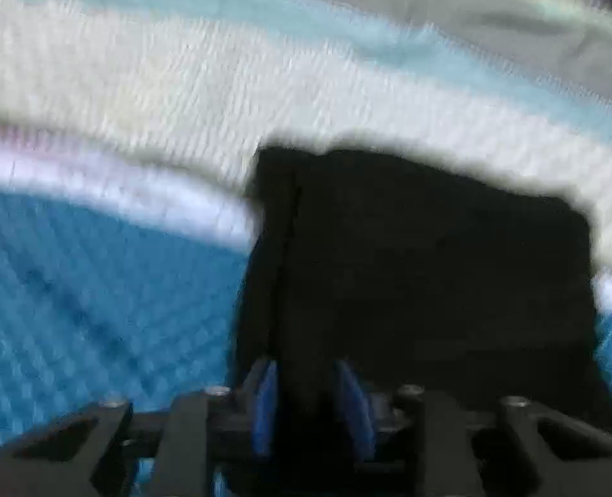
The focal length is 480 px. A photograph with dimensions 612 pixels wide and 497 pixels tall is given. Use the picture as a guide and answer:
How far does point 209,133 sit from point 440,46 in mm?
376

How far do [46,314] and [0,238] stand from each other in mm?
62

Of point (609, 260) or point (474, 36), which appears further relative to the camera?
point (474, 36)

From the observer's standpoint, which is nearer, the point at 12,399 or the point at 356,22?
the point at 12,399

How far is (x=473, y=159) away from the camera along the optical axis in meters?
0.44

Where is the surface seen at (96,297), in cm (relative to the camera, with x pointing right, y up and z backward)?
(-10.8, -2.5, -23.1)

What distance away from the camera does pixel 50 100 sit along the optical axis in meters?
0.32

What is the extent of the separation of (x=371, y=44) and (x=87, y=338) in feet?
1.55

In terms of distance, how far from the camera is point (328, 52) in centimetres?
50.6

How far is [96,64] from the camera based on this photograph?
377 mm

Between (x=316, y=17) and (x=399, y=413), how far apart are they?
53.4 cm

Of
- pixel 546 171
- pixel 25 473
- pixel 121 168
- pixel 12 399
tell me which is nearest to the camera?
pixel 25 473

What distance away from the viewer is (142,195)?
0.927 feet

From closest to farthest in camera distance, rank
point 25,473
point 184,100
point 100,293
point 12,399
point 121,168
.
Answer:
point 25,473 < point 12,399 < point 100,293 < point 121,168 < point 184,100

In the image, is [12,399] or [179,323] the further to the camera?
[179,323]

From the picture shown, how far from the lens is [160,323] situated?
23.5cm

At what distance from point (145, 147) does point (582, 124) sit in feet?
1.93

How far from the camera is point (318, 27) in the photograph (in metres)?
0.53

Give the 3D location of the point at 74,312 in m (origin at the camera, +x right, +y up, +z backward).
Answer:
(-0.117, -0.031, -0.222)

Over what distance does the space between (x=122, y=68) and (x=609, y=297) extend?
46.3 cm

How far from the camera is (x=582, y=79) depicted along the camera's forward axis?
62.8cm

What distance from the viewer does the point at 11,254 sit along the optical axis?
0.23 metres

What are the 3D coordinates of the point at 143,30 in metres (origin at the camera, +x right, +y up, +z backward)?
(-0.170, 0.227, -0.446)
